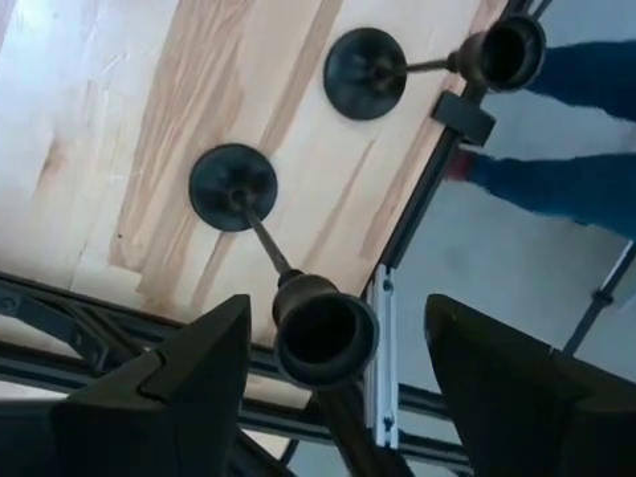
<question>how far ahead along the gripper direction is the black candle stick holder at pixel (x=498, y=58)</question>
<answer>12.6 centimetres</answer>
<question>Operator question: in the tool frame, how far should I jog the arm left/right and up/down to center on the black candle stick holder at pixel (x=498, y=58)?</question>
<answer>right by 8.3 centimetres, up by 6.9 centimetres</answer>
